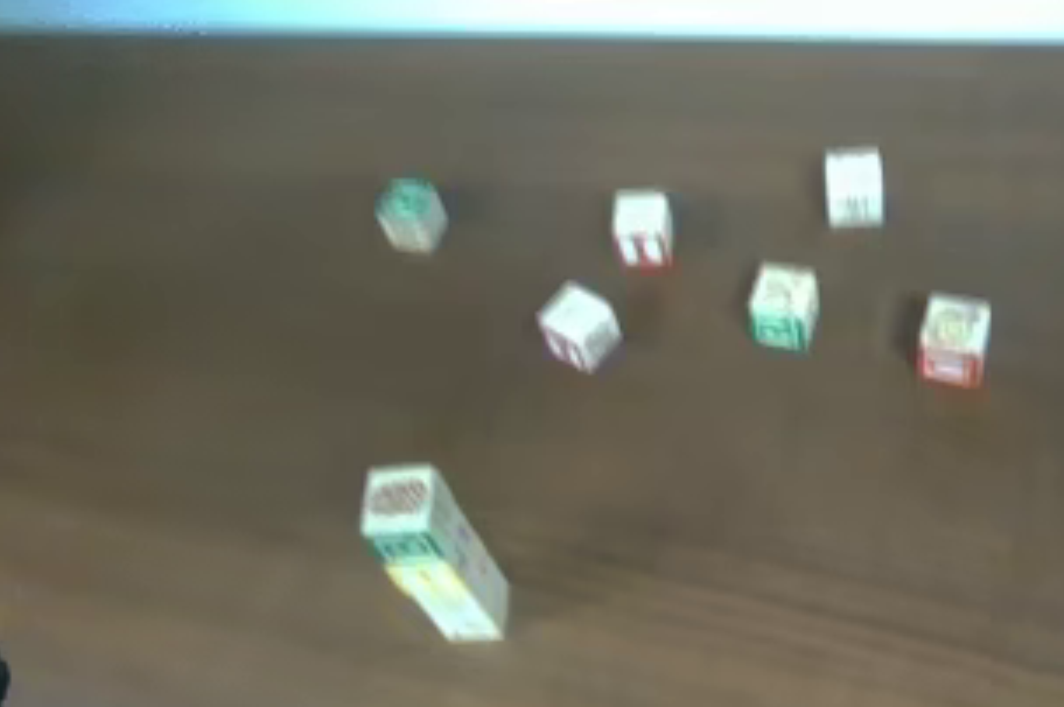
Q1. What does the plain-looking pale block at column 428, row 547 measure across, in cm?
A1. About 3.8 cm.

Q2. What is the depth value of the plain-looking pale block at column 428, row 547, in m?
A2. It's about 0.474 m away.

